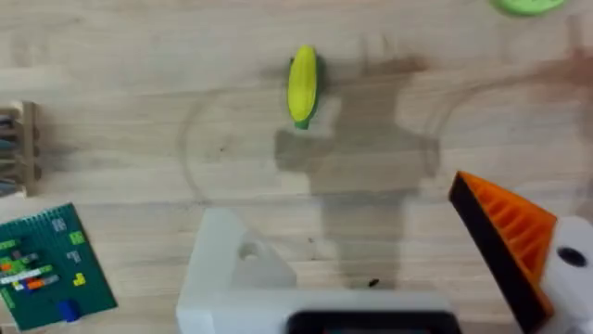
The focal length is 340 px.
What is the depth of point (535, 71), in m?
0.374
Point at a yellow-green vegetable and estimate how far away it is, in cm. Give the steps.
Position in the image: (303, 85)
Endpoints: (299, 128), (307, 46)
Size in pixels = √((307 − 299)² + (128 − 46)²) = 82 px
Physical size ≈ 9.0 cm
Distance = focal length × physical size / size in pixels = 340 × 9.0 / 82 = 37.3 cm
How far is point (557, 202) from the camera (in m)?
0.398
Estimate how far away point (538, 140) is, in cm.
38.6
